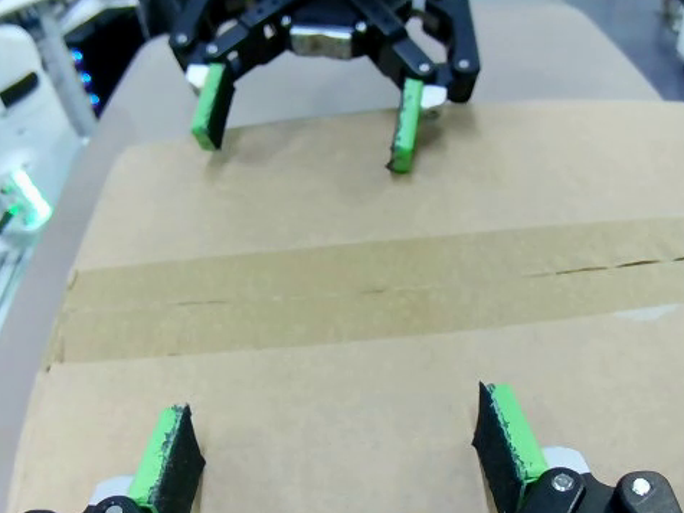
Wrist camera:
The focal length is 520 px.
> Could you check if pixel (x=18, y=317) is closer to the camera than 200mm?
no
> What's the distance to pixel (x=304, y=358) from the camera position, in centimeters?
Depth: 17.1cm.
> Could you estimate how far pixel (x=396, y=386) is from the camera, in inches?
6.1in, roughly.
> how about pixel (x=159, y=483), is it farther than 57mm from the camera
yes
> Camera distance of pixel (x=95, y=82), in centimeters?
Looks like 182.2cm.
